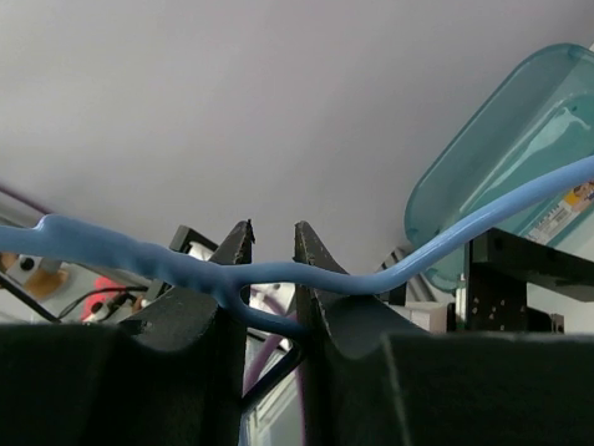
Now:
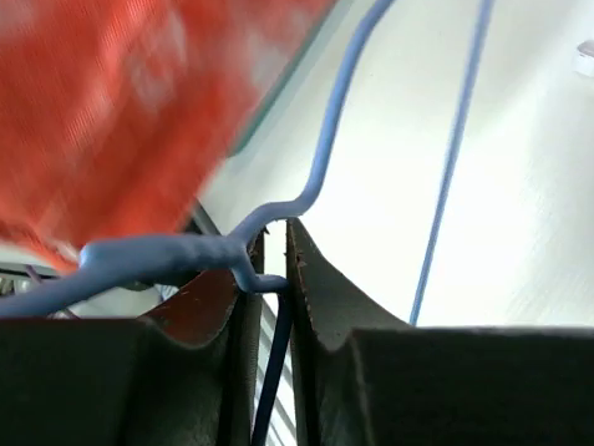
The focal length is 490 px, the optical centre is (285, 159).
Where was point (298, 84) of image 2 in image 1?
[584, 236]
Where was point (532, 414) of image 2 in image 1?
on the gripper
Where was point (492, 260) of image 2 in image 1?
out of view
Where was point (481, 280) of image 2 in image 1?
out of view
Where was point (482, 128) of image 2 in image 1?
out of view
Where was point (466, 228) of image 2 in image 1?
out of view
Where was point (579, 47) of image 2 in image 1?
out of view
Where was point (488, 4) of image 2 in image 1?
out of view
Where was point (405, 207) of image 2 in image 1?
out of view
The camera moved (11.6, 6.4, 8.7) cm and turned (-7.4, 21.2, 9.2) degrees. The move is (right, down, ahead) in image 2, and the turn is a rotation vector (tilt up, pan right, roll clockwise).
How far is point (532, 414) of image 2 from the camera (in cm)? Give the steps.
In image 1: it moves with the camera, so can't triangulate
Depth ≈ 3.0 cm
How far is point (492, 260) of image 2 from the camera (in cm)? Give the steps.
In image 1: out of view, so can't triangulate
Depth ≈ 36.8 cm
